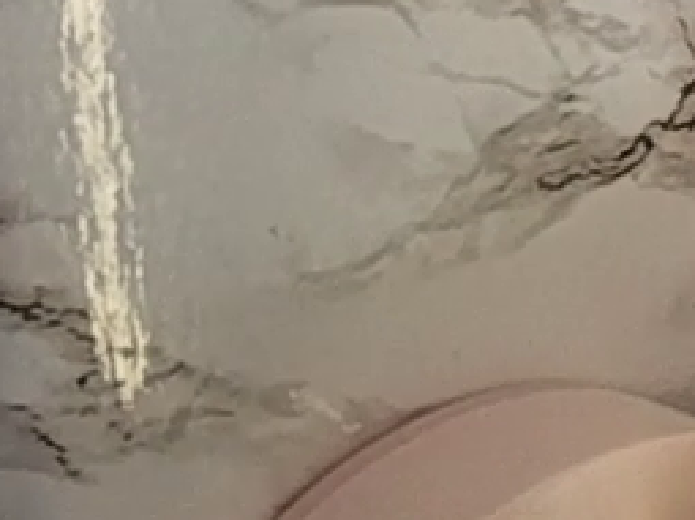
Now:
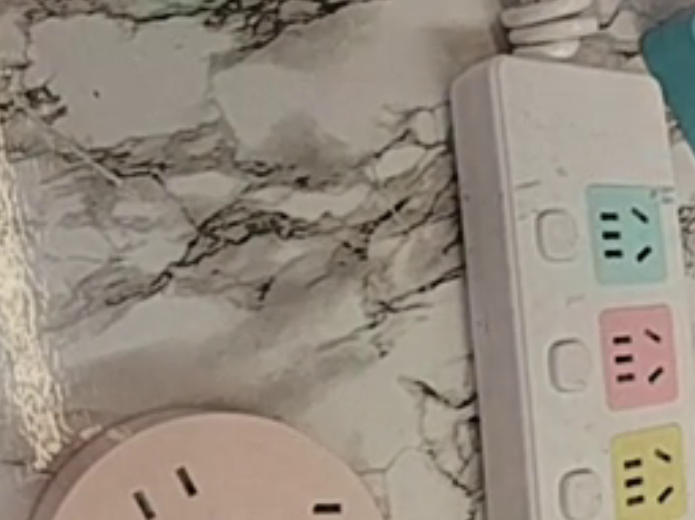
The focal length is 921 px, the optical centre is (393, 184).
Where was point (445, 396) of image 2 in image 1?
out of view
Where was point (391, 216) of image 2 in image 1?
out of view
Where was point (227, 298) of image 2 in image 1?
out of view
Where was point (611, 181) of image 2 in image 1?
out of view
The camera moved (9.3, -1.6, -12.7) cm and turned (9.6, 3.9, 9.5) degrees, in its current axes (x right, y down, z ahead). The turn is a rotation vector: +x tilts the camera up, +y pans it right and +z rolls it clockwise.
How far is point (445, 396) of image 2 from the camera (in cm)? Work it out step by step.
Same point in image 1: out of view, so can't triangulate
Depth ≈ 29.5 cm
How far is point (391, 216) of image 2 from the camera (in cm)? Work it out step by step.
Same point in image 1: out of view, so can't triangulate
Depth ≈ 30.0 cm
